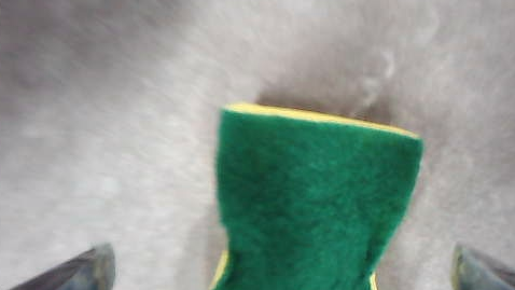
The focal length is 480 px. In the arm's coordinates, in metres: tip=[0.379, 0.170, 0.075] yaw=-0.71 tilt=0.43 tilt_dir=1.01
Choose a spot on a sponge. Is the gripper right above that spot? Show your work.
Sponge: pixel (316, 185)
Going straight down, the gripper lands at: (288, 246)
Error right in the picture ≈ 0.009 m
Error up in the picture ≈ 0.020 m
Picture right, in the arm's axes = (cos(yaw), sin(yaw)) = (cos(-0.71), sin(-0.71)) = (0.758, -0.652)
Picture up, in the arm's axes = (-sin(yaw), cos(yaw)) = (0.652, 0.758)
Move = error right * picture right + error up * picture up = 0.009 * (0.758, -0.652) + 0.020 * (0.652, 0.758) = (0.020, 0.009) m
Goal = tip + move = (0.379, 0.170) + (0.020, 0.009) = (0.399, 0.179) m
Length of the move = sqrt(0.020^2 + 0.009^2) = 0.022 m
Lined up (within 0.02 m)? 0.022 >= 0.02, so no
